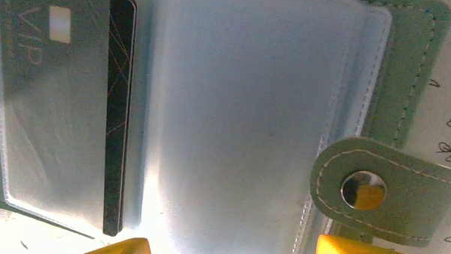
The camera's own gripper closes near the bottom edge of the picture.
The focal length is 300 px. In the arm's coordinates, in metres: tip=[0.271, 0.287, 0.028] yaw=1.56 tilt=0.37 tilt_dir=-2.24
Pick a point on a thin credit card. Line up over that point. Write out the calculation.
Thin credit card: at (59, 44)
Where the gripper would land: (244, 229)
Gap right in the image ≈ -0.065 m
Gap up in the image ≈ 0.066 m
Image right, in the arm's axes = (cos(yaw), sin(yaw)) = (cos(1.56), sin(1.56)) = (0.011, 1.000)
Image up, in the arm's axes = (-sin(yaw), cos(yaw)) = (-1.000, 0.011)
Move = gap right × image right + gap up × image up = -0.065 × (0.011, 1.000) + 0.066 × (-1.000, 0.011) = (-0.067, -0.064) m
Goal = tip + move = (0.271, 0.287) + (-0.067, -0.064) = (0.204, 0.223) m
Length of the move = √((-0.067)² + (-0.064)²) = 0.093 m
Lined up already (within 0.02 m)? 0.093 ≥ 0.02, so no
